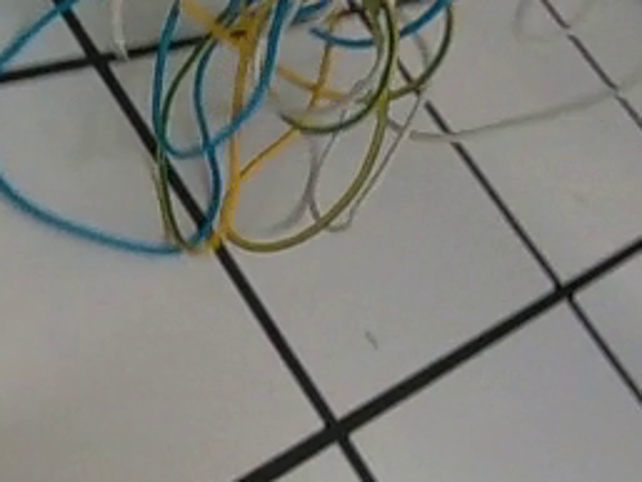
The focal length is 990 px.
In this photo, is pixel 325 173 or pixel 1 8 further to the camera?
pixel 325 173

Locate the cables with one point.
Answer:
(293, 81)

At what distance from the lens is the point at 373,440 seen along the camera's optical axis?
21.4 cm

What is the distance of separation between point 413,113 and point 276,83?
0.138 ft

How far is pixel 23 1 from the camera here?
8.75 inches

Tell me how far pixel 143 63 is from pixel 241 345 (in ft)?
0.25

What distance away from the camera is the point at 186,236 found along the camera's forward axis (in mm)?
213

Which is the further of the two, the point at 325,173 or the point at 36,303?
the point at 325,173

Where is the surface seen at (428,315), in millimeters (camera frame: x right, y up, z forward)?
(25, -18, 245)

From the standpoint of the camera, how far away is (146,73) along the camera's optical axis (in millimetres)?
233

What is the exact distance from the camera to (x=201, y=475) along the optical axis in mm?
183

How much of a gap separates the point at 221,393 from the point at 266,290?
31mm

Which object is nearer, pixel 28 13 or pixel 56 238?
pixel 56 238

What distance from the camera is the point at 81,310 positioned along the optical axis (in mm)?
187

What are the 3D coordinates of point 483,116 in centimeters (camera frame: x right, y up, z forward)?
(4.7, 3.7, 30.8)

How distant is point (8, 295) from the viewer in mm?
179

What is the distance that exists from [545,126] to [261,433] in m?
0.17

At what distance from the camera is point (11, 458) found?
6.40 inches
